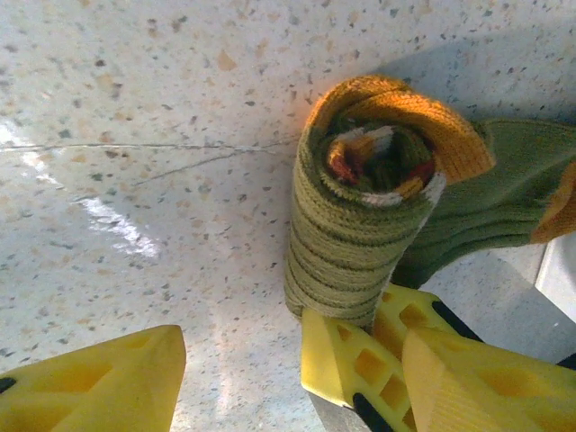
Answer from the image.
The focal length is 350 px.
[request] How much approach distance remains between the fingertips and the green sock at column 520, row 202, in mm? Leave out the unit.
[reply] 98
[request] The green sock at column 520, row 202 - right of the hand or not?
[reply] Yes
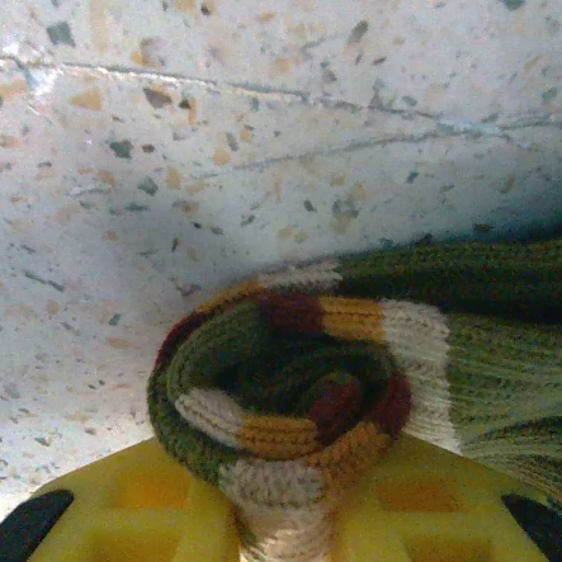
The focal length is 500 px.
[request] The knit at column 524, row 357 - right of the hand or not?
[reply] Yes
